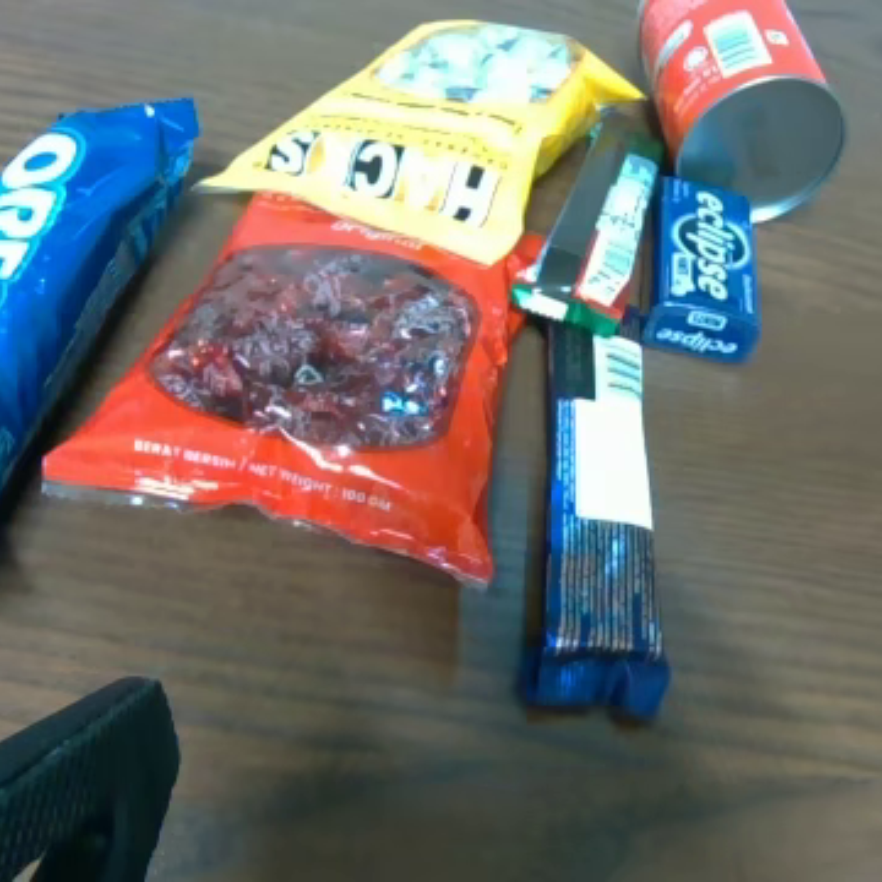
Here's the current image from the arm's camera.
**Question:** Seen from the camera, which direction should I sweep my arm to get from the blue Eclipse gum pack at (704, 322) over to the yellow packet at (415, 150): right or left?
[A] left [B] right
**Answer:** [A] left

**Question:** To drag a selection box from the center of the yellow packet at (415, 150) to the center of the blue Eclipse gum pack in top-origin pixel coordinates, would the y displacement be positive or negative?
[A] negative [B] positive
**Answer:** [B] positive

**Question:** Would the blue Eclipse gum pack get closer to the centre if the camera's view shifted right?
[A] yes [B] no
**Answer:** [A] yes

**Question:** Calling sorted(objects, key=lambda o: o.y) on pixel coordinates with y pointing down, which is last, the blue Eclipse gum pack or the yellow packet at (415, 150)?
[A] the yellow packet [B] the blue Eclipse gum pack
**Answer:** [B] the blue Eclipse gum pack

